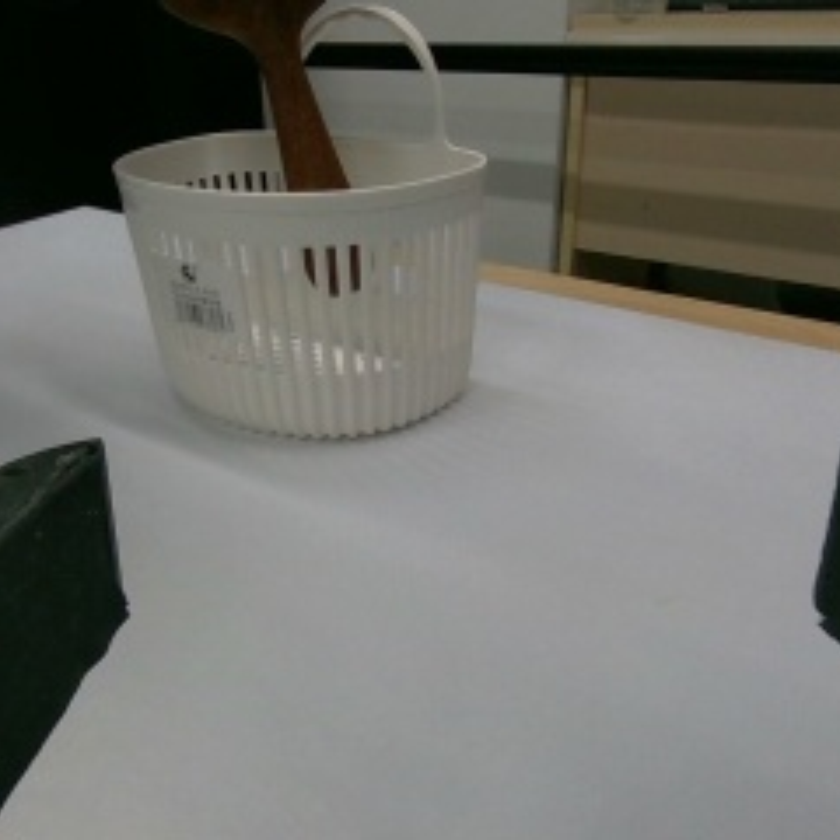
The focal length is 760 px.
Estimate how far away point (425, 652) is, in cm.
21.2
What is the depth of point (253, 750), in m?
0.185
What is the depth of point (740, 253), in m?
1.374
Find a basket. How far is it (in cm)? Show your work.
Pixel: (306, 285)
Edges: (142, 272), (479, 191)
Apparent span = sqrt((479 - 142)**2 + (272 - 191)**2) = 347 px
True span ~ 13.6 cm
Distance from the camera = focal length * true span / apparent span = 760 * 13.6 / 347 = 29.8 cm
